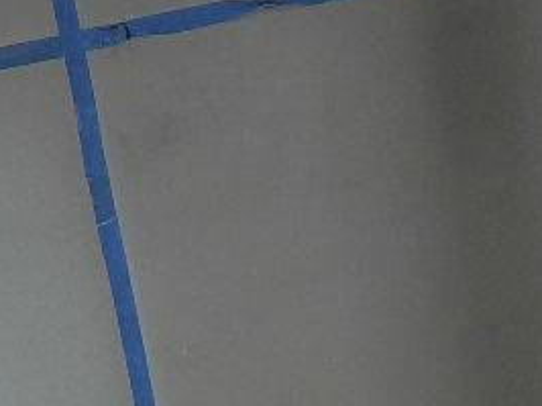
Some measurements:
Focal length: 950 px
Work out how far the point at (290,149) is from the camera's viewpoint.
It's roughly 45.8 centimetres from the lens.
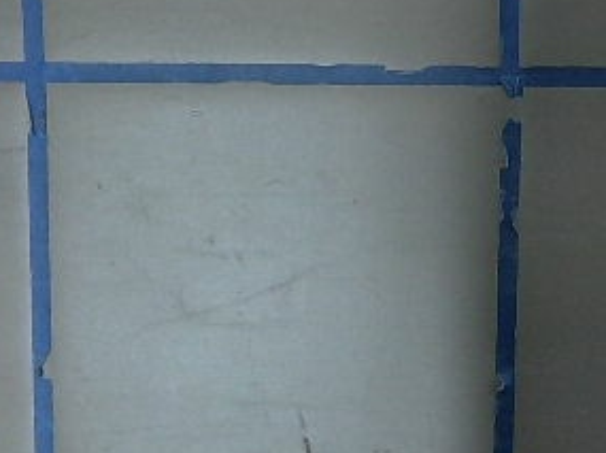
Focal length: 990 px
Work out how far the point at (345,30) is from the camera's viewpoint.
It's roughly 48.9 centimetres from the lens.
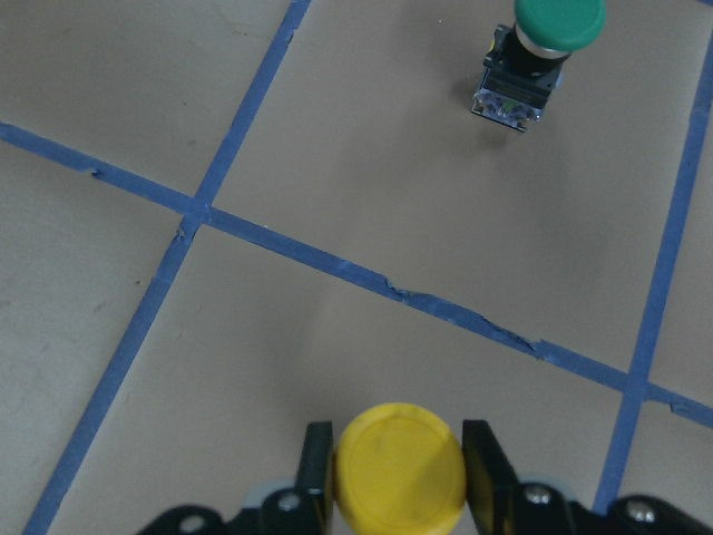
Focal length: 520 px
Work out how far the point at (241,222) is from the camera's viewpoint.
It's roughly 26.6 centimetres from the lens.
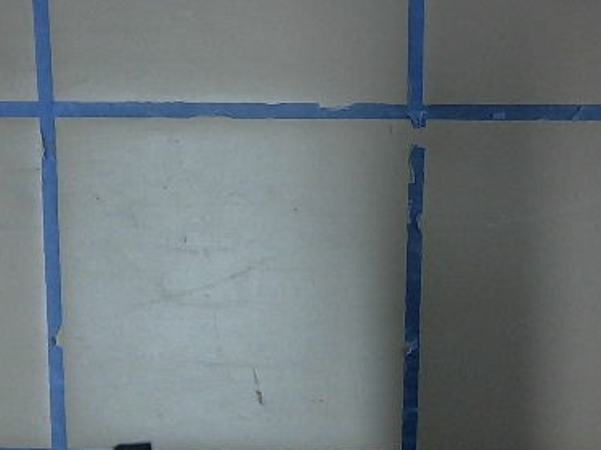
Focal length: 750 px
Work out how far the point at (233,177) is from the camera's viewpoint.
It's roughly 49.1 centimetres from the lens.
